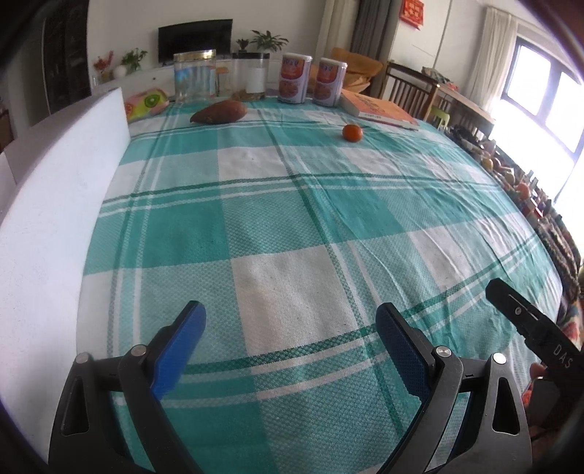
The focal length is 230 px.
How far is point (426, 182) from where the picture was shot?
30.2 cm

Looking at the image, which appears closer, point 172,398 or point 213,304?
point 172,398

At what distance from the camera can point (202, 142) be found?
27.8 centimetres

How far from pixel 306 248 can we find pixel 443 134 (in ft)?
2.369

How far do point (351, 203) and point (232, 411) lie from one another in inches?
8.54

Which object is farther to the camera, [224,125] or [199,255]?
[224,125]

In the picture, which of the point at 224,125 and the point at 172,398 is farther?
the point at 224,125

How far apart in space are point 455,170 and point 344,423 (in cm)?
49.3

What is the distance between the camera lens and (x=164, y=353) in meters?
0.066

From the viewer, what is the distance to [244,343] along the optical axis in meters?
0.130

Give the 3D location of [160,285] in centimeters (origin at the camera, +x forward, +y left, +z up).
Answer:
(14.4, 9.4, -3.3)

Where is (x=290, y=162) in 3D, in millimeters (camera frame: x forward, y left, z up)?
(266, -2, 96)

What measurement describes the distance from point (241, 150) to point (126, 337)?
24.7 centimetres

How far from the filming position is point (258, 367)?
0.121 metres

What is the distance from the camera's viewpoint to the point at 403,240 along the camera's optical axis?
208 millimetres

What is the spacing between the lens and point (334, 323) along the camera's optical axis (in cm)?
14.6

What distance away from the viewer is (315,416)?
10.3 cm

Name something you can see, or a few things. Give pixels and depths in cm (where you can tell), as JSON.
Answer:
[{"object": "fruit-print pouch", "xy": [146, 103], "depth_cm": 32.1}, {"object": "brown sweet potato", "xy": [219, 112], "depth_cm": 30.8}, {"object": "white foam board", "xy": [55, 204]}, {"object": "green checked tablecloth", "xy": [292, 226], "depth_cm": 19.9}, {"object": "orange book", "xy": [381, 108], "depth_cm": 46.8}, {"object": "small orange", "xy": [352, 132], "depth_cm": 33.0}]
